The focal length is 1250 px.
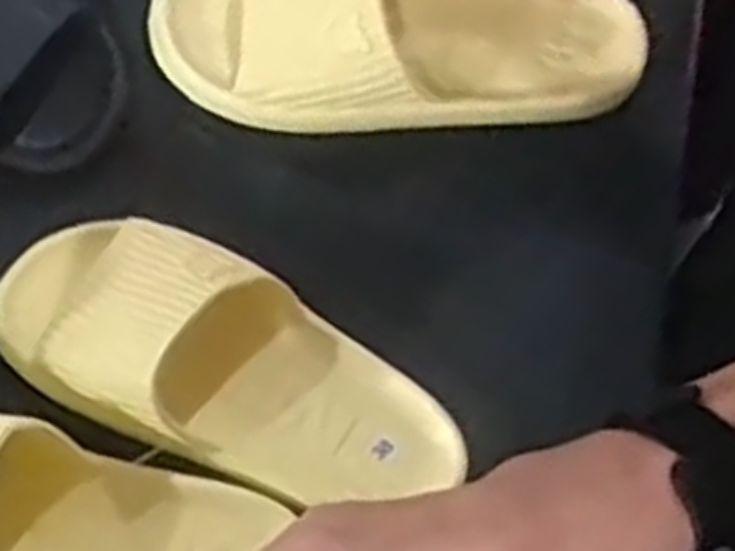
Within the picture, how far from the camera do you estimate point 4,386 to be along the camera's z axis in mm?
617

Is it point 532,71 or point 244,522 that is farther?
point 532,71

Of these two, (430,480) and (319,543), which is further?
(430,480)

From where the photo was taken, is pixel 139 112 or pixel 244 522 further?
pixel 139 112

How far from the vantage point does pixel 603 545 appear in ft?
1.270

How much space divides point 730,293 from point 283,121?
498 mm

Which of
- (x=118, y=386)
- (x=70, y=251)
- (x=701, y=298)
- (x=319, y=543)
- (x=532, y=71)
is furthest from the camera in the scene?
(x=701, y=298)

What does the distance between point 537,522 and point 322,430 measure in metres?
0.234

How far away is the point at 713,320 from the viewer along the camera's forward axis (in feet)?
3.504

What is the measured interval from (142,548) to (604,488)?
26.5cm

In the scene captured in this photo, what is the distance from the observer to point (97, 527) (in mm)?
573

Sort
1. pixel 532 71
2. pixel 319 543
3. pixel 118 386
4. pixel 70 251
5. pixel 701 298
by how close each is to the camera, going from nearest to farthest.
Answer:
pixel 319 543 → pixel 118 386 → pixel 70 251 → pixel 532 71 → pixel 701 298

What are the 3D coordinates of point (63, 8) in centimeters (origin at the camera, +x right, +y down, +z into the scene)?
(-16.8, -14.7, 68.7)

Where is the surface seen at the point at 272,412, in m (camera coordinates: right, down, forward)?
(-0.046, 0.066, 0.603)

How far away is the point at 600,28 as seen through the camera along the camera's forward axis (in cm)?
69.0

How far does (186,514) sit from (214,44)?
259mm

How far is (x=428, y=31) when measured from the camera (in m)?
0.705

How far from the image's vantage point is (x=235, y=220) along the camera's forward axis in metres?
0.698

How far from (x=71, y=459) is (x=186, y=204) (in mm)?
179

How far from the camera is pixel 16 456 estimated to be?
0.552m

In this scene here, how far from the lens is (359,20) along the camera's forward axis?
0.653 meters

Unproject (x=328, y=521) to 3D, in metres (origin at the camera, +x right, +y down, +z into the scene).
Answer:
(-0.012, 0.075, 0.385)

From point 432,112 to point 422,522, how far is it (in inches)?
13.37
